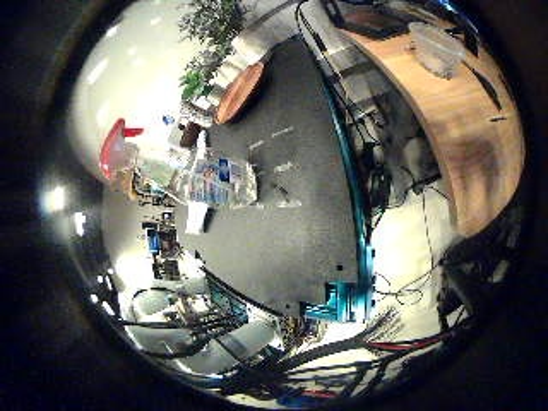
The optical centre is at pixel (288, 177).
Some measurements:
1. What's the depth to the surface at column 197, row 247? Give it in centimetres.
37.6
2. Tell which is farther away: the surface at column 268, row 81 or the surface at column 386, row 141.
surface at column 386, row 141
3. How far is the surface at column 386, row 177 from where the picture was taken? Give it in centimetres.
72.9
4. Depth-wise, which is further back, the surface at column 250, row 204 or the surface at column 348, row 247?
surface at column 250, row 204
